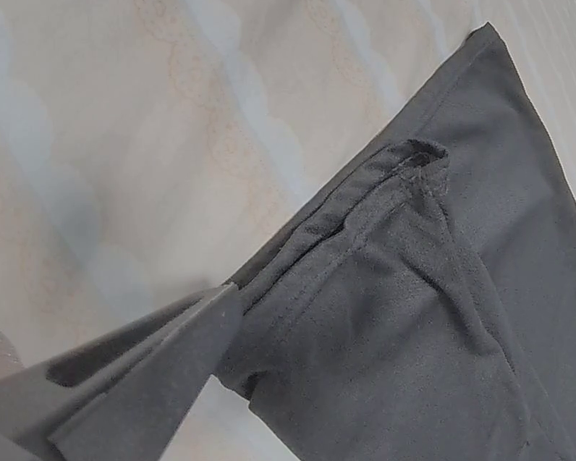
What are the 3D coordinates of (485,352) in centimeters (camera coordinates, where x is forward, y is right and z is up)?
(22.0, 11.7, -8.3)

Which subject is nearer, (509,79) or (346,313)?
(346,313)

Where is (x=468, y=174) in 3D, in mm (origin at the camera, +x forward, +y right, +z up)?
(221, 114, 32)

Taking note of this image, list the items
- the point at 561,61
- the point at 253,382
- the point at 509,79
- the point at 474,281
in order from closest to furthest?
the point at 253,382 → the point at 474,281 → the point at 509,79 → the point at 561,61

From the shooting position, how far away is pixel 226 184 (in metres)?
0.143

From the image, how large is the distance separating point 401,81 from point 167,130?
13.3 cm

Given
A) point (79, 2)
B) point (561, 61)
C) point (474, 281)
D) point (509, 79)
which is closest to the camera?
point (79, 2)

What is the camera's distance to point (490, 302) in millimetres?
219

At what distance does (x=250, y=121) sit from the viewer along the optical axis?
147 millimetres

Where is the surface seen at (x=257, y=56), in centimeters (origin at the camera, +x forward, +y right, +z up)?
(14.7, -1.5, 6.9)

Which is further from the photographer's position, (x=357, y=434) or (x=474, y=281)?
(x=474, y=281)

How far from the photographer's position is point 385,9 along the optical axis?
18.9cm

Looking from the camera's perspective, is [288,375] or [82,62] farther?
[288,375]

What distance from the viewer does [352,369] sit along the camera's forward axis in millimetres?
169

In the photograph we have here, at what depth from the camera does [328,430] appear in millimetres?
162

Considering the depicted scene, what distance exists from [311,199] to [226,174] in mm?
39

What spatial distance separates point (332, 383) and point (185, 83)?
13.2cm

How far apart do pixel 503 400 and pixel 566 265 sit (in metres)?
0.159

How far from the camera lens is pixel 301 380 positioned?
0.156m

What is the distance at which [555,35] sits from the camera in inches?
14.87

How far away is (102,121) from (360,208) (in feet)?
0.350

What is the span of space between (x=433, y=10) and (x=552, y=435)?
0.367 metres

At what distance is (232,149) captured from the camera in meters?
0.143
